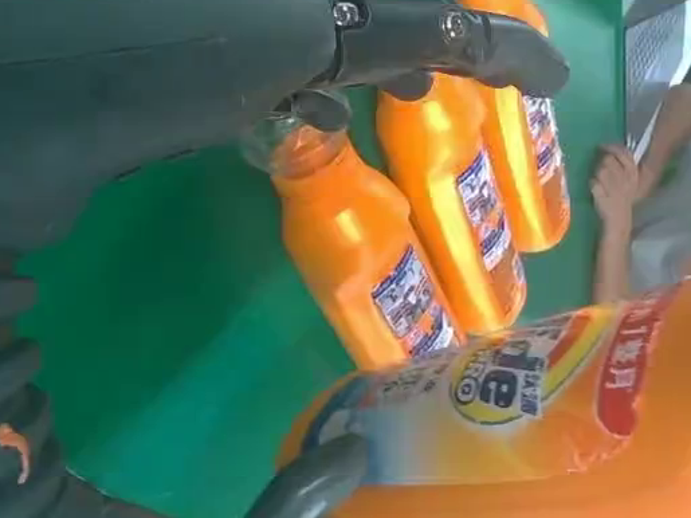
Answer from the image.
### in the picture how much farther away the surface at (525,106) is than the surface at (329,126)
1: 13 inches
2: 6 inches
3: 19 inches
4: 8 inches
2

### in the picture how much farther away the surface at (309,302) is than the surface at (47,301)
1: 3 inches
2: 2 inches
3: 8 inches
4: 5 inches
4

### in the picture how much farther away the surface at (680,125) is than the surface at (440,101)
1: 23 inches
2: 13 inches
1

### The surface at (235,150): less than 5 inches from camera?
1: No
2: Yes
1

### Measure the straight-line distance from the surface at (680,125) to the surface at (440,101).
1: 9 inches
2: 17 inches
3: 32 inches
3

